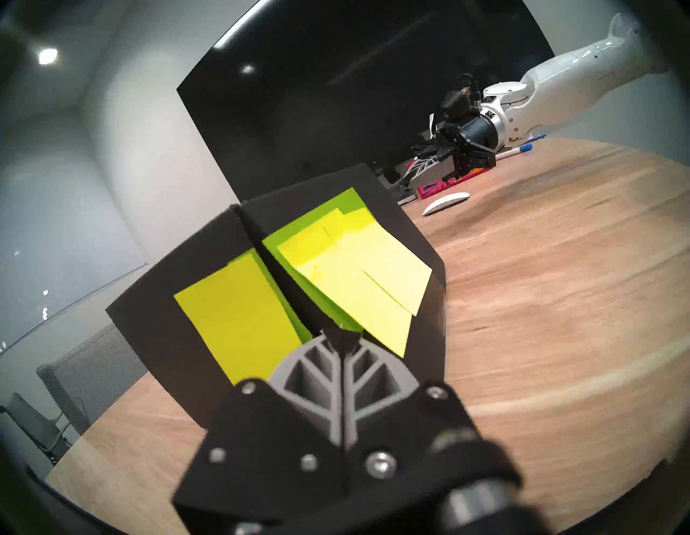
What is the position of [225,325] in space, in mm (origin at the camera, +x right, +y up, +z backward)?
(-67, -35, -145)

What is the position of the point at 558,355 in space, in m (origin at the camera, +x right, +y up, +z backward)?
(0.126, -0.053, -0.135)

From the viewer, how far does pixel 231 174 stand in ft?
4.700

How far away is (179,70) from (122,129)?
808 mm

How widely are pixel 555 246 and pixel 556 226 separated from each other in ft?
0.159

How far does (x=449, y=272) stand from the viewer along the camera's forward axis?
30.1 cm

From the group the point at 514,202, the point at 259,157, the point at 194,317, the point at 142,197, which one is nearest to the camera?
the point at 194,317

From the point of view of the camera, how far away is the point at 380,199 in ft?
0.854

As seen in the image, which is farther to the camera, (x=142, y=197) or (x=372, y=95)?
(x=142, y=197)

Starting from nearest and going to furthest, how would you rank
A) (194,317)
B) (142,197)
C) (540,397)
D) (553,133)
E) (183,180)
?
(540,397)
(194,317)
(553,133)
(183,180)
(142,197)

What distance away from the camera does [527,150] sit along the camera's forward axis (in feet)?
2.322

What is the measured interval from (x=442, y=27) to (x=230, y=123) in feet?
3.581

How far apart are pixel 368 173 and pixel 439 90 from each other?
0.974 m

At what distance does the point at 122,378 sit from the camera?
60.2cm

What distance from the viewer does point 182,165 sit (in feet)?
5.451

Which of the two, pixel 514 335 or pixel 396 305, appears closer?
pixel 396 305

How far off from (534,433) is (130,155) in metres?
2.631

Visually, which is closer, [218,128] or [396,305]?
[396,305]

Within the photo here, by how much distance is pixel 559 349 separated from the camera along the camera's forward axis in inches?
5.43

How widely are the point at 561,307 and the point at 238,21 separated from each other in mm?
1655

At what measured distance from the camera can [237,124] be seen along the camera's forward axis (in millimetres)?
1293

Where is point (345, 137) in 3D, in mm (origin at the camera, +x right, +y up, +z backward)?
(12, 577, -1159)

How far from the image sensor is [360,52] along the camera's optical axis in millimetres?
988
